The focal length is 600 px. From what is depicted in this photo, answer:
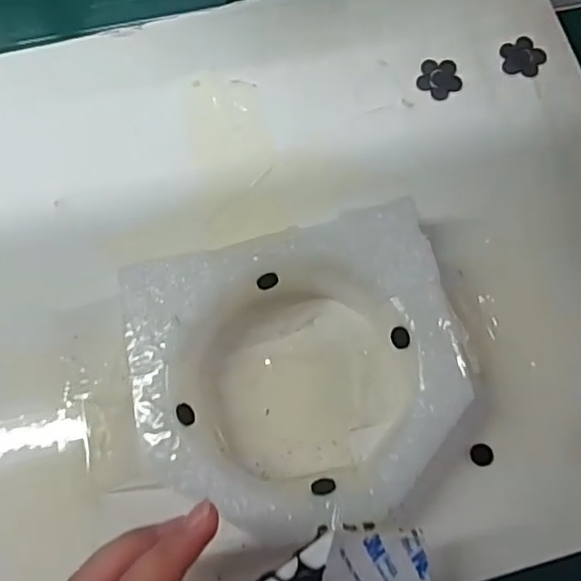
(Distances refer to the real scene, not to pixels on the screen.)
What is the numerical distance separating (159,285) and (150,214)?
0.066 meters

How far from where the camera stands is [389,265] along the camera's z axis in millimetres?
281

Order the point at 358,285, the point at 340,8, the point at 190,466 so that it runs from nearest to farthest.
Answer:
1. the point at 190,466
2. the point at 358,285
3. the point at 340,8

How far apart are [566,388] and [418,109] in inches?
6.91

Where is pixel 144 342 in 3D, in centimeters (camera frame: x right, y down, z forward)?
(-6.6, 2.3, 27.3)

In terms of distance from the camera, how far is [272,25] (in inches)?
14.61

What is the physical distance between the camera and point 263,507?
252 mm

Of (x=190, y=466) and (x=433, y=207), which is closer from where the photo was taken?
(x=190, y=466)

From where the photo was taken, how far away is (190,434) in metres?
0.266

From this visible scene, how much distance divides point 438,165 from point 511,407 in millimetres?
138

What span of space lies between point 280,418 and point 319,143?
15.8 centimetres

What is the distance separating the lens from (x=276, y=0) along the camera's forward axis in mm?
376

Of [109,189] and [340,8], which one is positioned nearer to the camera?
[109,189]

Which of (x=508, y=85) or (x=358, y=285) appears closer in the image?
(x=358, y=285)

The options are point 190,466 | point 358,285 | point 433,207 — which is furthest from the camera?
point 433,207

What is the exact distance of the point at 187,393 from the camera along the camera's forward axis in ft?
0.899

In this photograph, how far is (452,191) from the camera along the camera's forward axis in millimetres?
337

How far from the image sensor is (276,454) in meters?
0.293

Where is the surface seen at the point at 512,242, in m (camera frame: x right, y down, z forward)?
(0.119, -0.026, 0.324)

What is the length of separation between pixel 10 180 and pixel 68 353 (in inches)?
4.28

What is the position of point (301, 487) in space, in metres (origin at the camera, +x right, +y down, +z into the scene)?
(0.005, 0.084, 0.259)

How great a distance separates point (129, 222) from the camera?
0.329 m

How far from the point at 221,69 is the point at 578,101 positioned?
8.32 inches
